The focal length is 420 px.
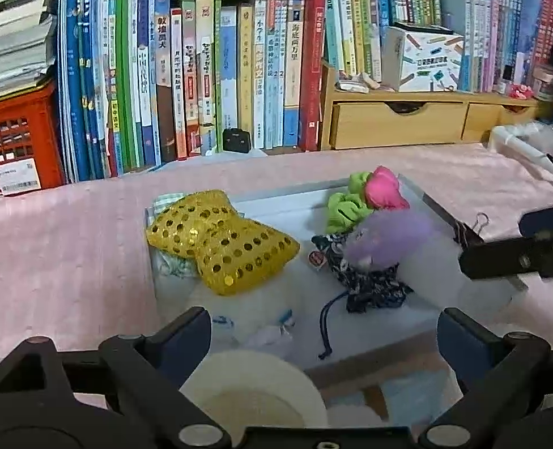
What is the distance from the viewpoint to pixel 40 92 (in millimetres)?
410

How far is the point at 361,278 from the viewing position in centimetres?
33.5

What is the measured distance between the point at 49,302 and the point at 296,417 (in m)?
0.259

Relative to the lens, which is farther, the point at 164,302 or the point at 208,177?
the point at 208,177

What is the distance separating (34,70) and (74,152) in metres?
0.134

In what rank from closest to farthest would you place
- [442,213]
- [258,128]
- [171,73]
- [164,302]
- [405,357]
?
[405,357] → [164,302] → [442,213] → [171,73] → [258,128]

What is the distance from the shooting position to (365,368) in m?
0.278

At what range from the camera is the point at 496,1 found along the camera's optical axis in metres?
0.562

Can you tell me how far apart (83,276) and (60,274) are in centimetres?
2.5

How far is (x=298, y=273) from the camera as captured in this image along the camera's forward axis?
37.5cm

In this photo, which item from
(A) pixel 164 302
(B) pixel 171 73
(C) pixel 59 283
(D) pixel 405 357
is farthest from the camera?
(B) pixel 171 73

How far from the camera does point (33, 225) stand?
0.423 metres

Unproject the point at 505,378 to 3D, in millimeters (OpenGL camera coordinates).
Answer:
(45, -32, -72)

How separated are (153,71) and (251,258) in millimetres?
335

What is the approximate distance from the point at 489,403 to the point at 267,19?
1.797 ft

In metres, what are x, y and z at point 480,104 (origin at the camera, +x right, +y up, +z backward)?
(0.337, 0.202, -0.629)

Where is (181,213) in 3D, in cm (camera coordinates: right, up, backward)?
(-7.3, 0.8, -31.6)

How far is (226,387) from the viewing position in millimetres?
196

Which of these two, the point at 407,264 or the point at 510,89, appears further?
the point at 510,89

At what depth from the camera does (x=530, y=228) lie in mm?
233

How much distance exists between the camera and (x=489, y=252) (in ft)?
0.610

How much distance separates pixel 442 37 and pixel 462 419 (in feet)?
2.080

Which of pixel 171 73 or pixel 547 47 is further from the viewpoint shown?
pixel 547 47
